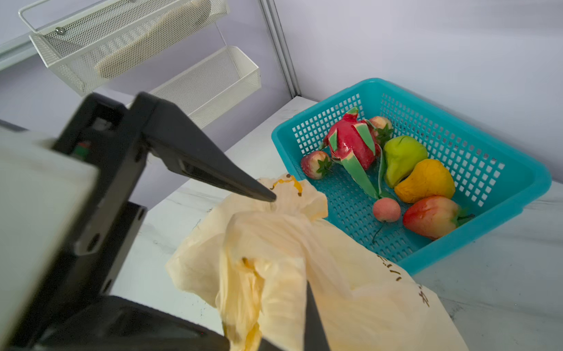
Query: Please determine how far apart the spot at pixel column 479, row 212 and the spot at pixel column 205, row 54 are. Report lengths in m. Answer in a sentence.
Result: A straight line from the spot at pixel column 479, row 212 to the spot at pixel column 205, row 54 would be 0.66 metres long.
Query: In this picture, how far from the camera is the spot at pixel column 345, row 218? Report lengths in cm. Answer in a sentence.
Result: The depth of the spot at pixel column 345, row 218 is 41 centimetres.
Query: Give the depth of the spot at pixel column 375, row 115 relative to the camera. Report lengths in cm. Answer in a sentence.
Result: The spot at pixel column 375, row 115 appears at a camera distance of 51 centimetres.
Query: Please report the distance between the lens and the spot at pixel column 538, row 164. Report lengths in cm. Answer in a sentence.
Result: The spot at pixel column 538, row 164 is at a depth of 25 centimetres.
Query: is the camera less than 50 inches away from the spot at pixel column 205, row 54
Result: yes
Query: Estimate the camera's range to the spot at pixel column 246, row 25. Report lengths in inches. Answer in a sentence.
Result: The distance from the camera to the spot at pixel column 246, row 25 is 25 inches.
